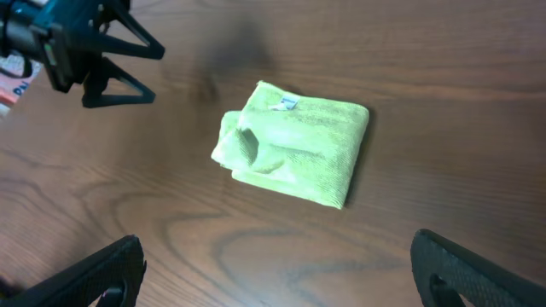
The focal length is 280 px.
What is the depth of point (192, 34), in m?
0.555
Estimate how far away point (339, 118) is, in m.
0.296
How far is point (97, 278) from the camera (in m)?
0.075
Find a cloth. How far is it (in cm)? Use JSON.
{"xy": [287, 149], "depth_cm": 29.0}
